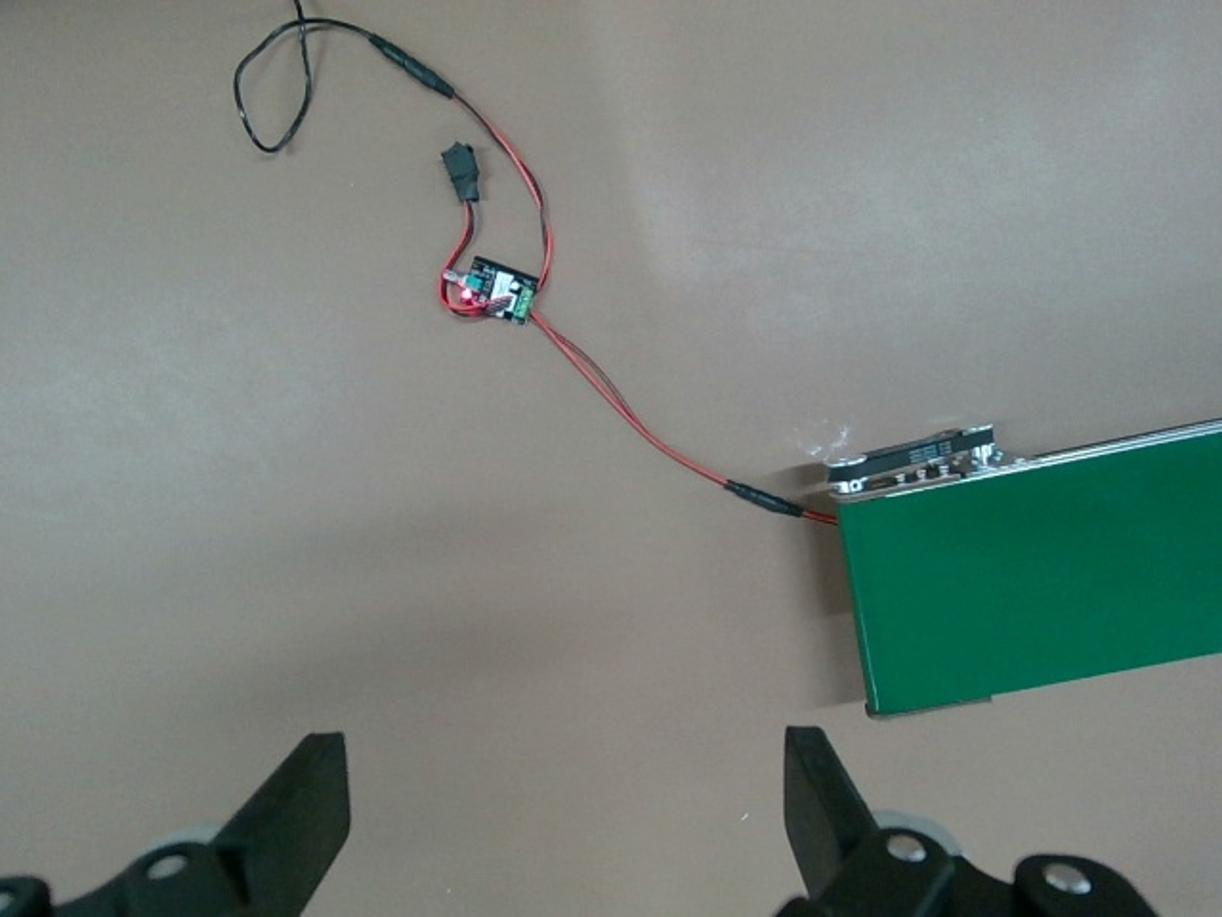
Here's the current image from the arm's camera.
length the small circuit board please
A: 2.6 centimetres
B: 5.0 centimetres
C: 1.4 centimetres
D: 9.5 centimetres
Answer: B: 5.0 centimetres
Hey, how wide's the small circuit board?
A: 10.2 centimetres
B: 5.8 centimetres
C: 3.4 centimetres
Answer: C: 3.4 centimetres
